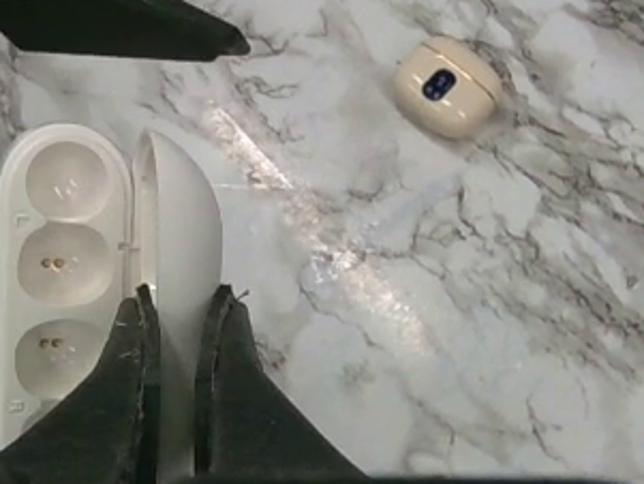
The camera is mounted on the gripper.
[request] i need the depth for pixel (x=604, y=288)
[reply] Around 42.8 centimeters
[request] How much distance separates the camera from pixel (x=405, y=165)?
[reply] Around 45.4 centimeters
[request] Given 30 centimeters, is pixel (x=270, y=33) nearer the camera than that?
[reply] No
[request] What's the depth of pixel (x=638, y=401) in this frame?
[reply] Around 41.3 centimeters
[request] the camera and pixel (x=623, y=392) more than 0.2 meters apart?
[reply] Yes
